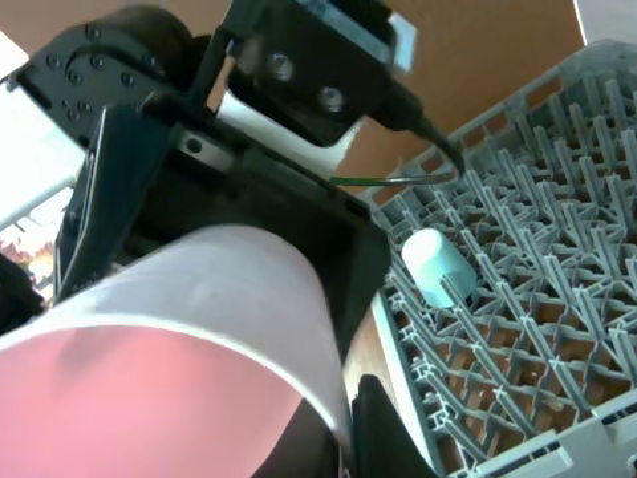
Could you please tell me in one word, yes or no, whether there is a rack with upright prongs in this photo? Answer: Yes
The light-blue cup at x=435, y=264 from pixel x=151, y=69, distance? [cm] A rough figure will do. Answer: 39
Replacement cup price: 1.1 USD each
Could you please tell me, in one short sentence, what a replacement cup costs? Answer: A replacement cup costs 1.1 USD.
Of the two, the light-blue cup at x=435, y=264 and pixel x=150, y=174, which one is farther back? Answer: light-blue cup at x=435, y=264
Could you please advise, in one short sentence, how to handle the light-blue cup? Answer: Grip it gently by its sides and lift it straight up clear of the prongs.
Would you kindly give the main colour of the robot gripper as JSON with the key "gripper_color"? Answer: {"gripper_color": "black"}
